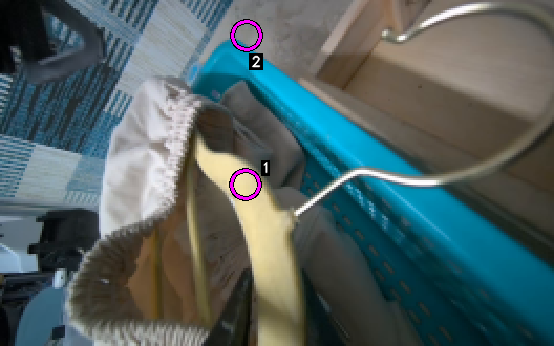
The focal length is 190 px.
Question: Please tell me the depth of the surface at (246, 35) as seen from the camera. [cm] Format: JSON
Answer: {"answer_cm": 37.2}

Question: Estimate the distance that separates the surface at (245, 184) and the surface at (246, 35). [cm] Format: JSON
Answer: {"answer_cm": 37.4}

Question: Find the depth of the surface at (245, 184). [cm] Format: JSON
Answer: {"answer_cm": 9.4}

